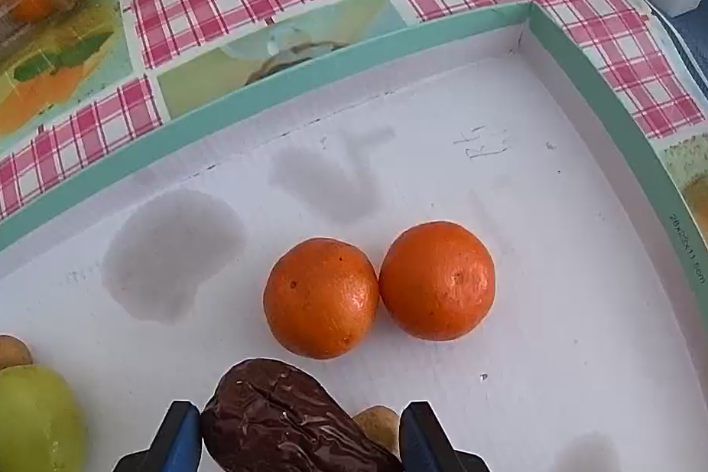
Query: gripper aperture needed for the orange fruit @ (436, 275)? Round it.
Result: 3 cm
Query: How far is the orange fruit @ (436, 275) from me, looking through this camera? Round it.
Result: 13 cm
